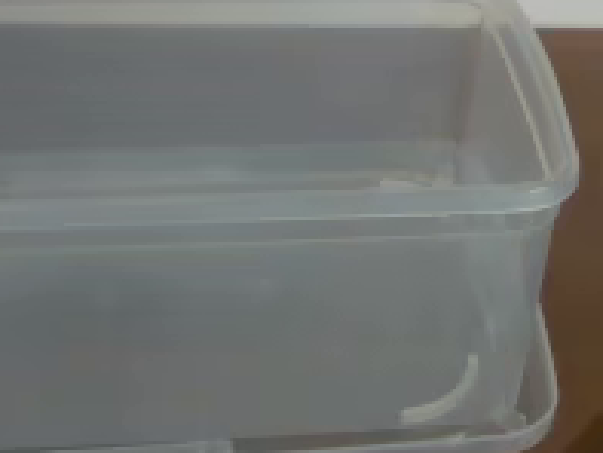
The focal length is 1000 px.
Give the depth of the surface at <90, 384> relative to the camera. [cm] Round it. 32 cm
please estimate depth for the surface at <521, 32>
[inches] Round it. 14 in
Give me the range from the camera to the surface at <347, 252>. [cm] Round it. 28 cm
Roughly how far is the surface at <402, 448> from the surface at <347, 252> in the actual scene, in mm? 80 mm
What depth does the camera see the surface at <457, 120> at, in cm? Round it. 45 cm
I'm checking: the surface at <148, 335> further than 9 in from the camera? yep
